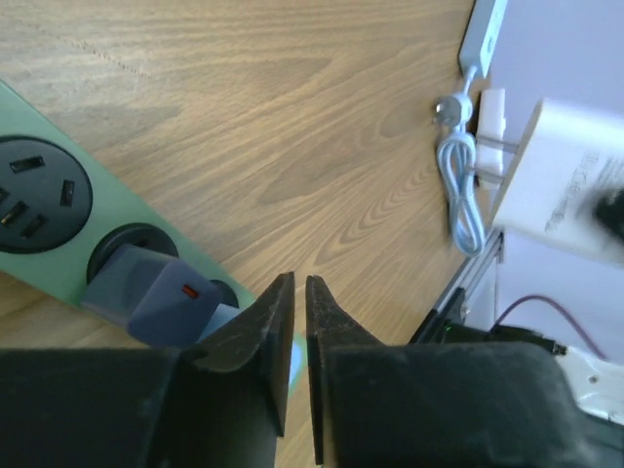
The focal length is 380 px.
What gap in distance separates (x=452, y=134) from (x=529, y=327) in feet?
1.86

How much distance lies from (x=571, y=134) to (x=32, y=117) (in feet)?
0.55

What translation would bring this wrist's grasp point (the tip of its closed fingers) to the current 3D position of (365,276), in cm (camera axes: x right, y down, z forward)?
(5.3, 1.8, 20.7)

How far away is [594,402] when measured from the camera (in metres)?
0.40

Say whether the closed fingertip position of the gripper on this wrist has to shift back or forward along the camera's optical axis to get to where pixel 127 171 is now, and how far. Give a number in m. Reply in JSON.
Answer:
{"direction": "forward", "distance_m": 0.021}

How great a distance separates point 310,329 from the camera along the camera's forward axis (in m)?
0.09

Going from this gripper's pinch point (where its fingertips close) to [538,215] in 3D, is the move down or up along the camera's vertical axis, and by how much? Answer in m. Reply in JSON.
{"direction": "up", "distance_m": 0.024}

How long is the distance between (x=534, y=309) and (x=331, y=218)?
681 mm

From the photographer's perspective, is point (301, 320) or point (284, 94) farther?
point (284, 94)

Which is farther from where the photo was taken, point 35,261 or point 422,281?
point 422,281

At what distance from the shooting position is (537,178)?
0.12 metres

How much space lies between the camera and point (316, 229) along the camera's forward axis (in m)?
0.29

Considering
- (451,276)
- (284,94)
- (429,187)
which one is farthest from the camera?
(451,276)

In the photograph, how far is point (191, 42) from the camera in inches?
7.38

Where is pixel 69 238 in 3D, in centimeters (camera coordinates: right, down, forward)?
(-8.1, 0.0, 12.5)

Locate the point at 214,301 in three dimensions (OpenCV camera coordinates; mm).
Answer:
(-41, 25, 155)

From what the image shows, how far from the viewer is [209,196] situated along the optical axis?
0.21 metres

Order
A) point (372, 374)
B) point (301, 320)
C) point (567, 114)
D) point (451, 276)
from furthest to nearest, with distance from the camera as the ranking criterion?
point (451, 276) > point (567, 114) > point (301, 320) > point (372, 374)

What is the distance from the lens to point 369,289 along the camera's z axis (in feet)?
1.20

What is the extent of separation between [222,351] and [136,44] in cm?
15.3

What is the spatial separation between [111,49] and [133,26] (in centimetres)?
1.5

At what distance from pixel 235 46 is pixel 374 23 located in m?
0.16

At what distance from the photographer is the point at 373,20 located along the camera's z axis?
31.4 cm

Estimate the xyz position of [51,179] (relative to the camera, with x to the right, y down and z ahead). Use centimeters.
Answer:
(-8.4, -1.9, 12.0)

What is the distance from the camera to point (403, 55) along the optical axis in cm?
36.3

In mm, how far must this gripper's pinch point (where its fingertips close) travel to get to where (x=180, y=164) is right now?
92

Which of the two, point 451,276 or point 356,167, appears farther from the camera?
point 451,276
